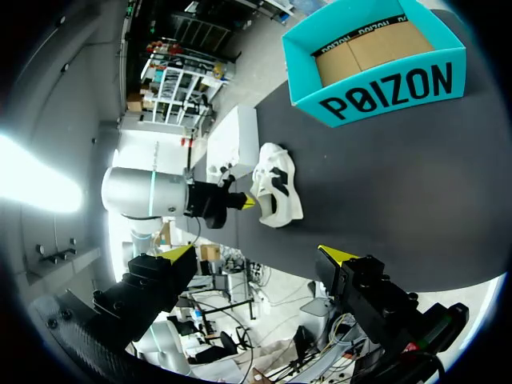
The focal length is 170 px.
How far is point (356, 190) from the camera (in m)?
0.354
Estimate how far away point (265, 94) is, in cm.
202.7
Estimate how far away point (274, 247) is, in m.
0.585
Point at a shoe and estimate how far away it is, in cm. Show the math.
Pixel: (274, 171)
Edge pixels: (251, 189), (293, 181)
Size in the image = √((293 − 251)² + (189 − 181)²) = 43 px
True size ≈ 13.9 cm
Depth = focal length × true size / size in the image = 170 × 13.9 / 43 = 55.0 cm
